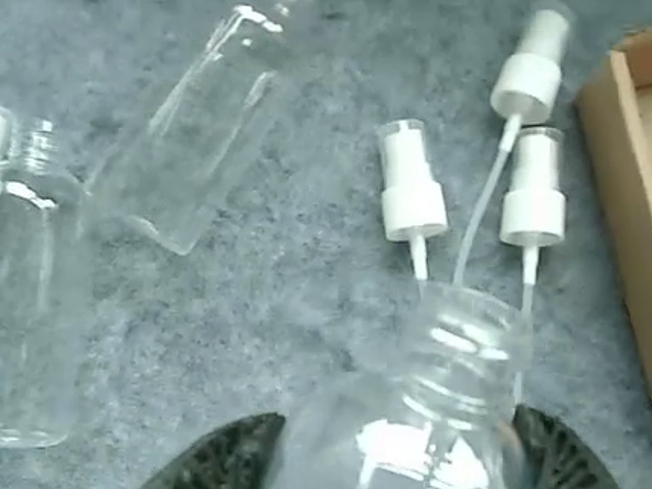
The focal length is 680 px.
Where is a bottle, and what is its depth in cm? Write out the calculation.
Position in the image: (169, 172)
Edges: (129, 224), (307, 7)
Apparent span = sqrt((307 - 129)**2 + (224 - 7)**2) = 281 px
Physical span ~ 11.1 cm
Depth = focal length * physical span / apparent span = 680 * 11.1 / 281 = 26.9 cm
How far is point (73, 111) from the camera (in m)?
0.267
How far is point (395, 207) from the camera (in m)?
0.249
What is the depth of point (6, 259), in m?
0.260
